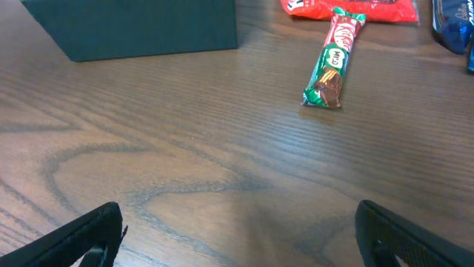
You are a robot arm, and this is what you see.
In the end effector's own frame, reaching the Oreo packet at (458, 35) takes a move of 22 cm right, 6 cm up and 19 cm forward.
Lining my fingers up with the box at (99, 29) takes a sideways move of 14 cm left.
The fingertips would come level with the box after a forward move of 20 cm.
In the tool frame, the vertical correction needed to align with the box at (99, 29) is 7 cm up.
